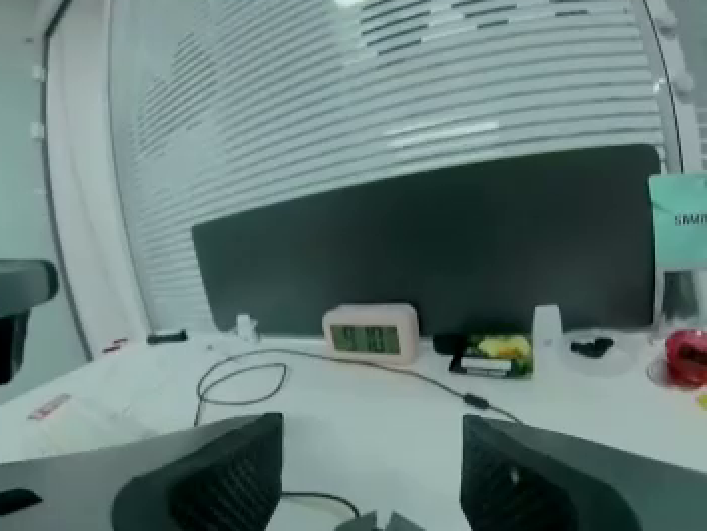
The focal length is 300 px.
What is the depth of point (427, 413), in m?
0.303
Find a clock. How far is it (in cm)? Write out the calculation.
Pixel: (357, 329)
Endpoints: (370, 305), (370, 359)
Size in pixels = 359 - 305 = 54 px
Actual size ~ 7.9 cm
Depth = focal length * actual size / size in pixels = 300 * 7.9 / 54 = 43.9 cm
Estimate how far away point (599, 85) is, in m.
0.319
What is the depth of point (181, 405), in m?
0.375
